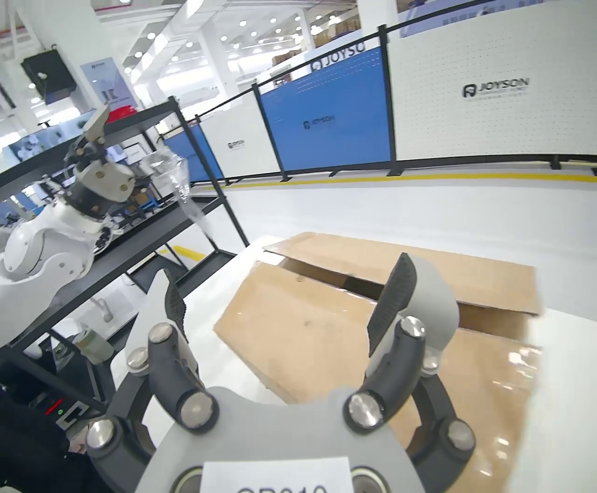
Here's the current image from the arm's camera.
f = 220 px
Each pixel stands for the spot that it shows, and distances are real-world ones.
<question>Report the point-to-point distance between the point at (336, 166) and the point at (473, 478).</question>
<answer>9.1 ft</answer>
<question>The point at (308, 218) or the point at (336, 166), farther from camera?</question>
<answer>the point at (336, 166)</answer>
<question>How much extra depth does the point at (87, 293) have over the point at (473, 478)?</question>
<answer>1.6 ft</answer>
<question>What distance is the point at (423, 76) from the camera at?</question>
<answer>5.4 ft</answer>
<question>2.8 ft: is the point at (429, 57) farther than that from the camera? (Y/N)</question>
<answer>Y</answer>
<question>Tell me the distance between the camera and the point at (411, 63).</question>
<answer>5.4 ft</answer>
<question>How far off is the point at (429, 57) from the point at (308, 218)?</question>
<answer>5.1 ft</answer>
